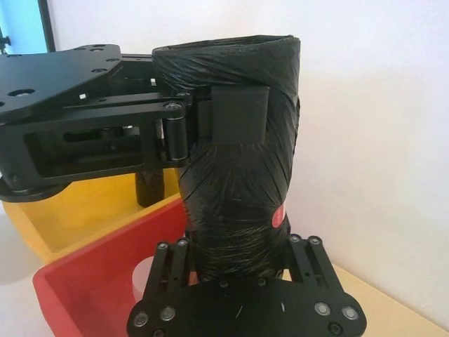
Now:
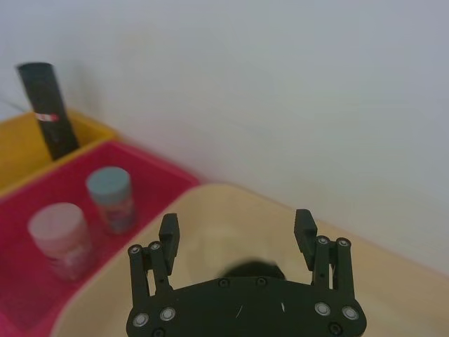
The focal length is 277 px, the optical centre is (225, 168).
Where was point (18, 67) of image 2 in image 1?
hidden
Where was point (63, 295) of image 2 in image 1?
out of view
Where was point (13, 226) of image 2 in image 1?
[104, 267]
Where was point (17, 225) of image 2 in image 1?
[108, 266]
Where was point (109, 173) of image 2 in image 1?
hidden
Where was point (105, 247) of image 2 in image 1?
hidden
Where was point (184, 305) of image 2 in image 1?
on the gripper
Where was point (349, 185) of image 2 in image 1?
out of view
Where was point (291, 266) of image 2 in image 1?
out of view
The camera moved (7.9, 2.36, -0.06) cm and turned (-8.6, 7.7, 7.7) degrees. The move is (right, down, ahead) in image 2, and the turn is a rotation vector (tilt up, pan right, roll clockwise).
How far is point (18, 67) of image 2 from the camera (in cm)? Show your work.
Same point in image 1: hidden, so can't triangulate
Estimated depth ≈ 37.7 cm
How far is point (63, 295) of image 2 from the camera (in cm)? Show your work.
Same point in image 1: out of view, so can't triangulate
Estimated depth ≈ 30.4 cm
